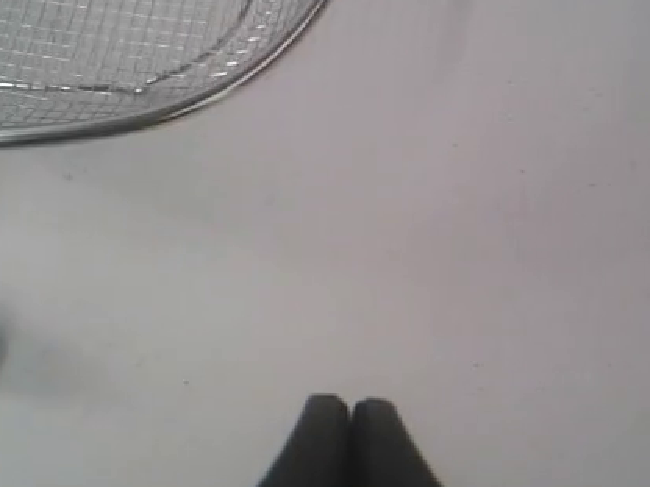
What's the camera depth reading for the spot at pixel (x=264, y=353)? Reply in plain English.
Relative to the camera, the spot at pixel (x=264, y=353) sits at a depth of 29.5 cm.
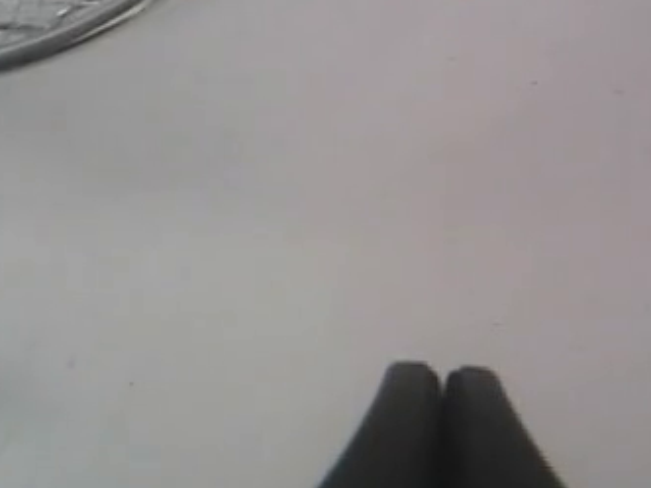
What's the camera depth reading for the spot at pixel (x=385, y=336)? Reply in plain English.
Relative to the camera, the spot at pixel (x=385, y=336) sits at a depth of 29.3 cm.
